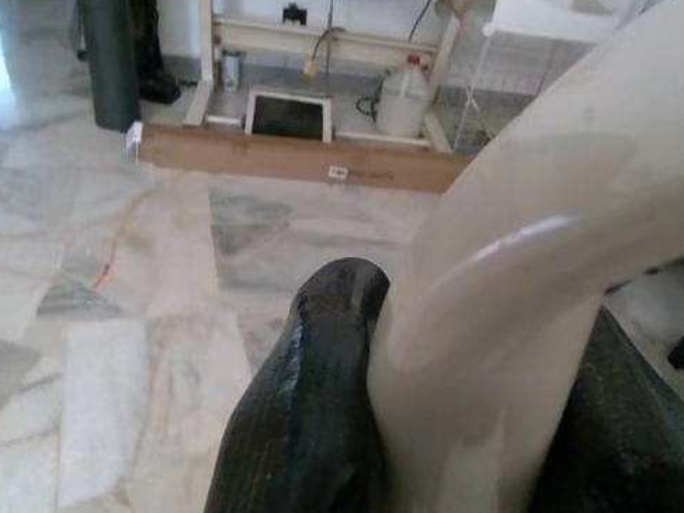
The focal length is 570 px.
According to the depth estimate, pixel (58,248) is 48 inches from the camera.
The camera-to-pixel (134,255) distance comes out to 48 inches.
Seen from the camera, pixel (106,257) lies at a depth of 48 inches.
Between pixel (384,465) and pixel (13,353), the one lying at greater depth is pixel (13,353).
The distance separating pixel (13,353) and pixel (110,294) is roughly 8 inches.
